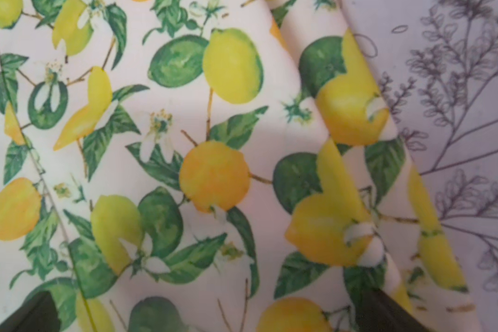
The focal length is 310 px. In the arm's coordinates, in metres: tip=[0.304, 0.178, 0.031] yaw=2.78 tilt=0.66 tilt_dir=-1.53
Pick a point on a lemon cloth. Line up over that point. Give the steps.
Lemon cloth: pixel (91, 70)
Spot straight below the gripper: (219, 290)
Offset right in the image ≈ -0.056 m
Offset up in the image ≈ 0.080 m
Image right, in the arm's axes = (cos(yaw), sin(yaw)) = (cos(2.78), sin(2.78)) = (-0.935, 0.354)
Image up, in the arm's axes = (-sin(yaw), cos(yaw)) = (-0.354, -0.935)
Move = offset right * image right + offset up * image up = -0.056 * (-0.935, 0.354) + 0.080 * (-0.354, -0.935) = (0.024, -0.095) m
New position = tip + move = (0.304, 0.178) + (0.024, -0.095) = (0.328, 0.083) m
Distance to move = sqrt(0.024^2 + (-0.095)^2) = 0.098 m
Lined up before the move (within 0.02 m)? 0.098 >= 0.02, so no
